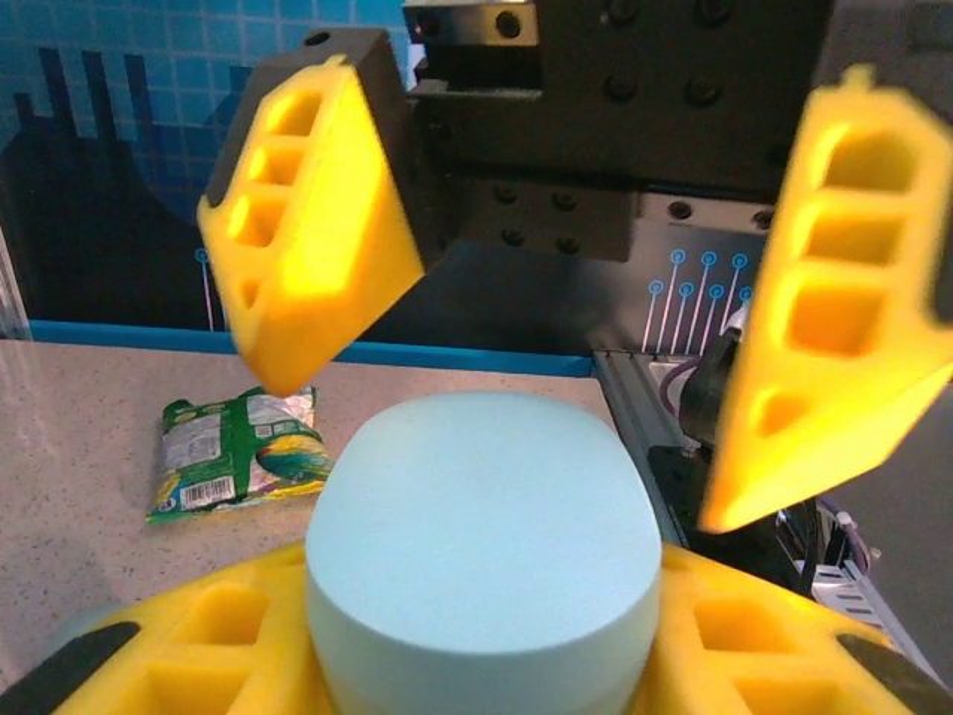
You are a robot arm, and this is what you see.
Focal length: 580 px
<question>Looking at the green packet at (238, 455), how wide is it in centimetres? Leave out the unit.</question>
<answer>12.2</answer>
<question>How far does the camera sit from the case at (484, 551) in centimetres? Leave out the unit.</question>
<answer>5.8</answer>
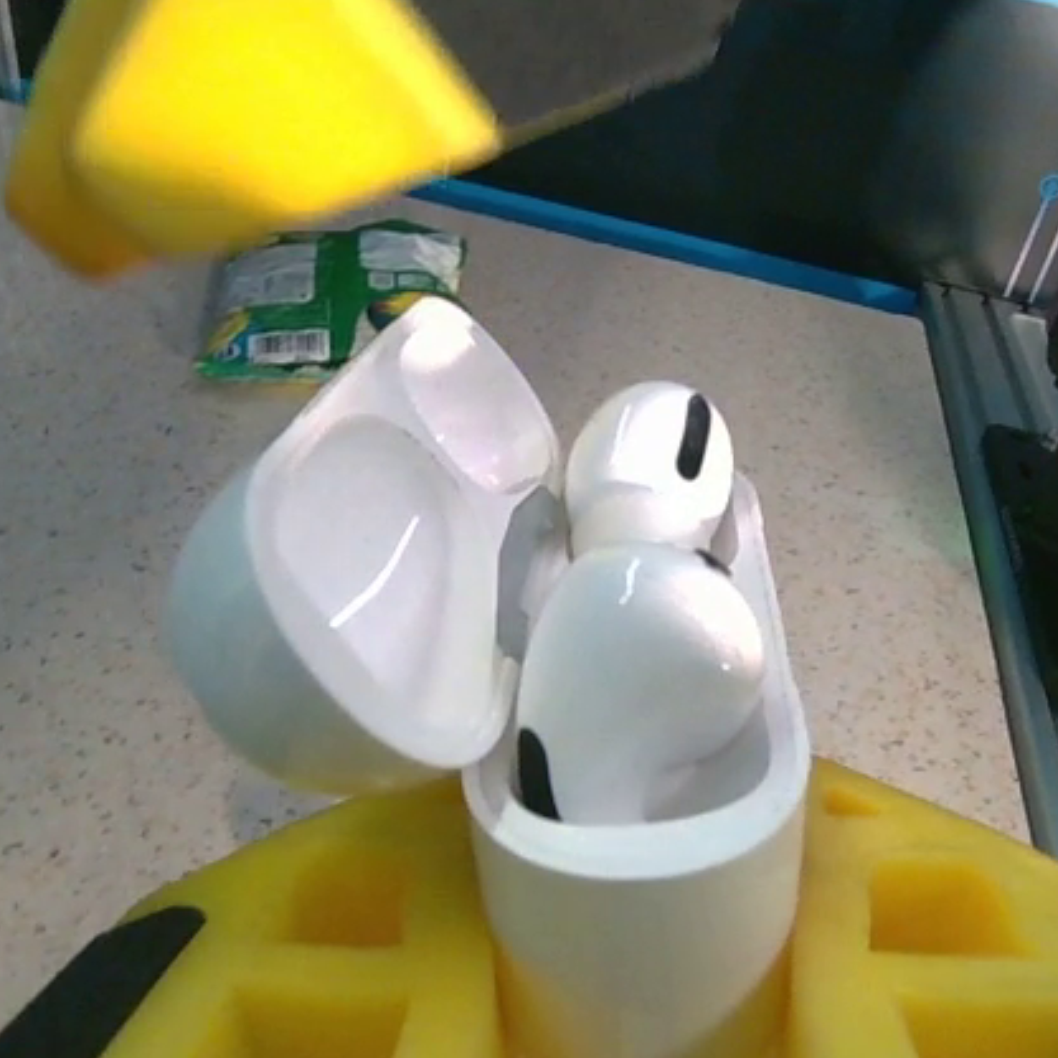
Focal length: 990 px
<question>Looking at the lid at (346, 607), how wide is it in centimetres? Leave out the unit.</question>
<answer>2.1</answer>
<question>How far does the camera sit from the white charging case at (640, 848) in centimetres? Leave out the unit.</question>
<answer>5.3</answer>
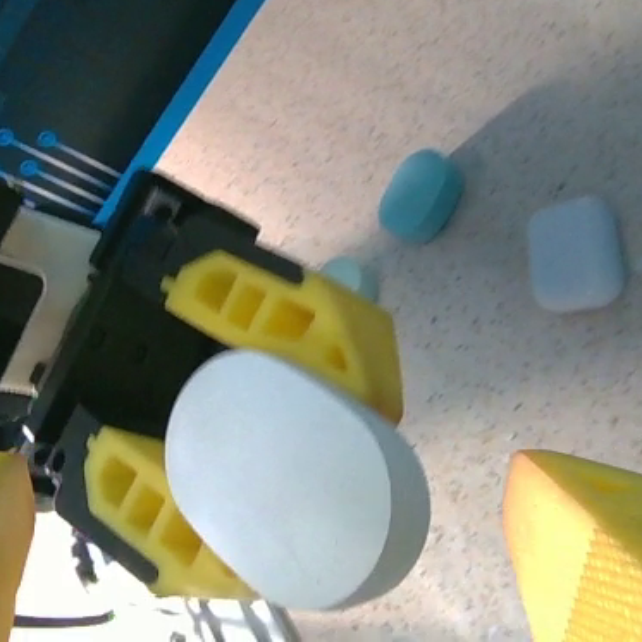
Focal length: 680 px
<question>Looking at the white pebble-shaped charging case at (290, 479), how wide is it in centimetres? Leave out the unit.</question>
<answer>4.1</answer>
<question>How far does the camera sit from the white pebble-shaped charging case at (290, 479) in centimetres? Leave out the unit.</question>
<answer>13.1</answer>
